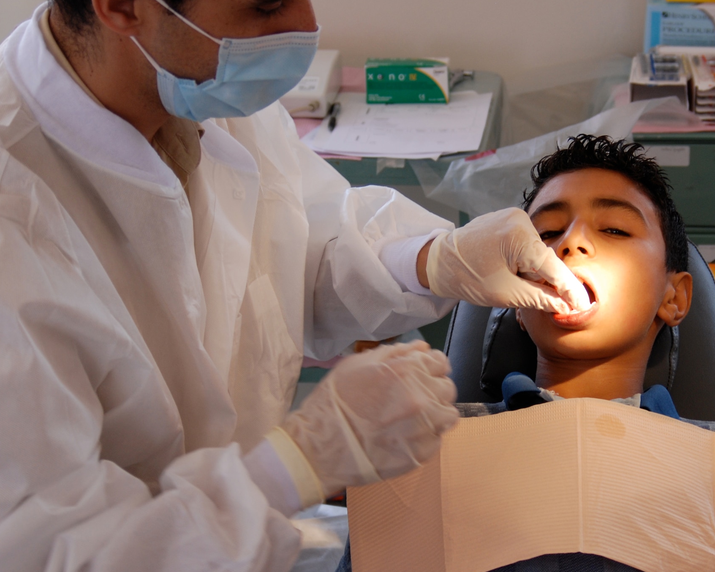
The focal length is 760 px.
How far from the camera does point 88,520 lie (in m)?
0.82

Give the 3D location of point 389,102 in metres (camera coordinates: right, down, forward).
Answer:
(0.10, -0.61, 2.50)

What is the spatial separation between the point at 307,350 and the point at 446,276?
15.2 inches

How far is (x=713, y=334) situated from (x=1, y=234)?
48.8 inches

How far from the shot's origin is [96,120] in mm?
968

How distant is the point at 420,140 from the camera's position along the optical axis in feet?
7.32

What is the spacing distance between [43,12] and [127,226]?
31 cm

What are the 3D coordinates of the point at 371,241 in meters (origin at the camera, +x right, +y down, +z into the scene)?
(0.03, -0.08, 1.43)

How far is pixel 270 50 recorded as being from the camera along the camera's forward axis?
39.4 inches

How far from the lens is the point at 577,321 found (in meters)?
1.26

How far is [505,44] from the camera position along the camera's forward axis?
8.96 feet

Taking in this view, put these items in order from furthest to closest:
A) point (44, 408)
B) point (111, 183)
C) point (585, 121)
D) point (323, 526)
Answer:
point (585, 121), point (323, 526), point (111, 183), point (44, 408)

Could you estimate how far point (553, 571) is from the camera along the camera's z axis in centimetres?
107

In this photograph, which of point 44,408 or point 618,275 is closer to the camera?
point 44,408

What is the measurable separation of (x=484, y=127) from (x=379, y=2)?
78 cm

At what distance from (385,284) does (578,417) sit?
40 centimetres

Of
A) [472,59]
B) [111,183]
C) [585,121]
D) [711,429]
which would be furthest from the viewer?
[472,59]

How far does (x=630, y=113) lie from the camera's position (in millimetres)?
2138

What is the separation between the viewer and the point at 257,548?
0.80 metres

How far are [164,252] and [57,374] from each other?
0.25 metres

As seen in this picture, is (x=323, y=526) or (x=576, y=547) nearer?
(x=576, y=547)

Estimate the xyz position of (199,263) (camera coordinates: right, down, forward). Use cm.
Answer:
(-24, -3, 116)
